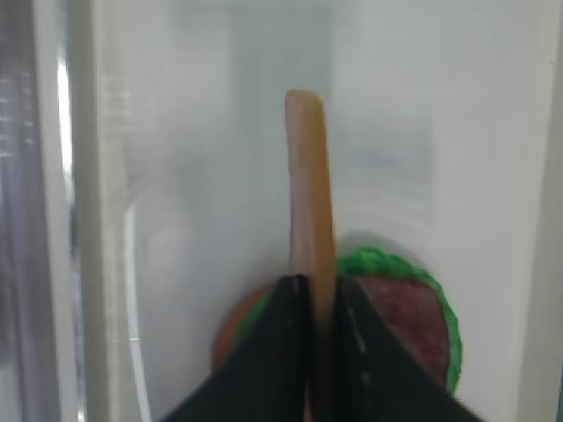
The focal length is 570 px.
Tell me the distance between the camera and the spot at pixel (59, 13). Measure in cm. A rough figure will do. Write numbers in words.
twenty-four centimetres

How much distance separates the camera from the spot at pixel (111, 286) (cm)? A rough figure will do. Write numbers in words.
twenty-seven centimetres

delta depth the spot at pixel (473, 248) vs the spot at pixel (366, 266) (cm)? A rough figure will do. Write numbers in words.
four centimetres

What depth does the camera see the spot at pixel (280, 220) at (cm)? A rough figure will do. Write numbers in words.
twenty-eight centimetres

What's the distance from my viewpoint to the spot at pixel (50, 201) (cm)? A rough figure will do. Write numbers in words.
twenty-six centimetres

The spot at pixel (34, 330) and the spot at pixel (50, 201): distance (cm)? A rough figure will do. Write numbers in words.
six centimetres

